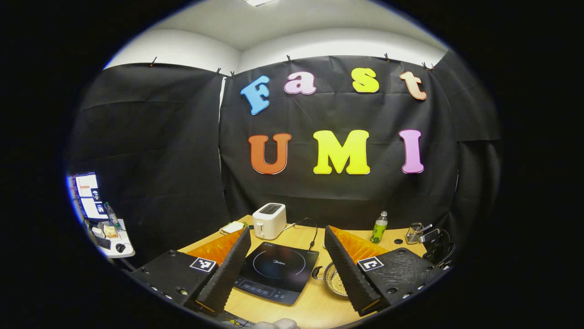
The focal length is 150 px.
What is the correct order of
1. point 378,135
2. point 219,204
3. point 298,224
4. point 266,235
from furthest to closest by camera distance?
point 219,204 > point 298,224 > point 378,135 > point 266,235

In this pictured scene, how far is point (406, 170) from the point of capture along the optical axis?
0.670 m

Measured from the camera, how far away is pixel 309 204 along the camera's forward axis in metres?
0.879

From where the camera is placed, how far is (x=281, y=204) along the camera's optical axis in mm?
804

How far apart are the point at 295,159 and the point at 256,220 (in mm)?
472

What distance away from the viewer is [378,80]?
0.684m

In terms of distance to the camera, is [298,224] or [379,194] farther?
[298,224]

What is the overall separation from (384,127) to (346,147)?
0.292 metres

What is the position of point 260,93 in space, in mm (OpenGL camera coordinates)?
(-230, 636, -963)

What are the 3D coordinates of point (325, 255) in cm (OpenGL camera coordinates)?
(15.5, -43.7, -51.6)

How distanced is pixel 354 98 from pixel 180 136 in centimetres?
118.6

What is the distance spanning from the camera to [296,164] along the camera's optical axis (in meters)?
0.902

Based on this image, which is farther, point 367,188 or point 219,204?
point 219,204

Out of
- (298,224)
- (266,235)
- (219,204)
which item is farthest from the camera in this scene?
(219,204)

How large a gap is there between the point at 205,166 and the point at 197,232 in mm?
568

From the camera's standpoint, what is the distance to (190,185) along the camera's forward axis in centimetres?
83.2

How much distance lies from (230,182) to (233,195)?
0.403ft

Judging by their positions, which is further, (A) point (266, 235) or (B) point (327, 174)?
(B) point (327, 174)

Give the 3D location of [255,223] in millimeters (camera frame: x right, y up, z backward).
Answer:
(-174, -312, -659)

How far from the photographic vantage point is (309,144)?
2.864ft

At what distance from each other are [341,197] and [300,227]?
31.4cm

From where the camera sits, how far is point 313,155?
86.9 centimetres

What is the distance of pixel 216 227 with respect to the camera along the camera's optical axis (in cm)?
95.2
